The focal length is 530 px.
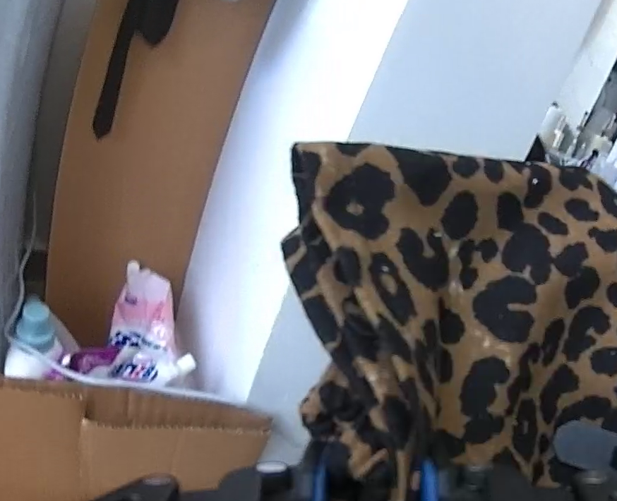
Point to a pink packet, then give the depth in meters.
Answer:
(142, 316), 0.706 meters

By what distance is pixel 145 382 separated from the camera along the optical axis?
592 millimetres

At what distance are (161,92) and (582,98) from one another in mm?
2510

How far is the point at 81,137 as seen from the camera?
70.5 cm

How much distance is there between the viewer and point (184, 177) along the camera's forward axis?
753 millimetres

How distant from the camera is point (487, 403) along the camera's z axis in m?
0.14

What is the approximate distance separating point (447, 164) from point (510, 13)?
36.5 centimetres

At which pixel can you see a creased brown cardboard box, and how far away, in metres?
(22,444), 0.502 metres

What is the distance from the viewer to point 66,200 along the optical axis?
0.74 metres

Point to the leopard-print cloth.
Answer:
[482, 303]

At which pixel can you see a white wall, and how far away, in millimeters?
[375, 33], 434 millimeters

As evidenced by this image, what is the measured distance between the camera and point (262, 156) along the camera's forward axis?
1.972 ft

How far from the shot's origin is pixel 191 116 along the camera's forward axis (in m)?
0.71

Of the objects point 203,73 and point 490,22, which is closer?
point 490,22

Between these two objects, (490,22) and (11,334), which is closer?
(490,22)

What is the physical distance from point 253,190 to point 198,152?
17.7 centimetres

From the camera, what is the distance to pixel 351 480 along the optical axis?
0.11 m

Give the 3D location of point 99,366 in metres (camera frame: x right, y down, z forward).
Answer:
(-0.261, 0.135, 0.598)

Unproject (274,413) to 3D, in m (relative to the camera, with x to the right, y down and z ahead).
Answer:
(-0.043, 0.191, 0.595)

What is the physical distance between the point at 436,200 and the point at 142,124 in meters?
0.65

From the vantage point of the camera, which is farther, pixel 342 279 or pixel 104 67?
pixel 104 67
